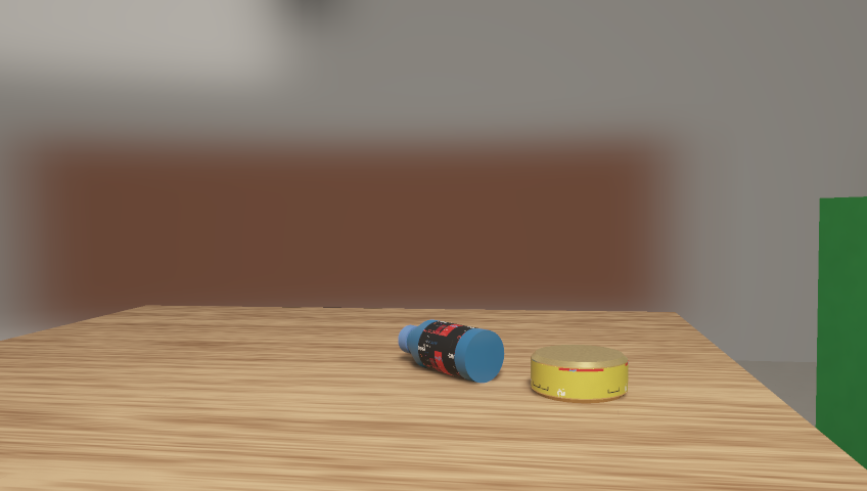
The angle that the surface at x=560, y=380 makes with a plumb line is 0 degrees.
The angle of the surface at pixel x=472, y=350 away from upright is 1 degree.
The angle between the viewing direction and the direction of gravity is 87 degrees.
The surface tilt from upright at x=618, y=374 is 0 degrees.
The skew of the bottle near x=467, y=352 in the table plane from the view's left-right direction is 52 degrees.
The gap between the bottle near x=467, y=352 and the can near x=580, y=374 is 3.7 centimeters.
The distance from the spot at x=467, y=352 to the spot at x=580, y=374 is 11.1 centimeters.
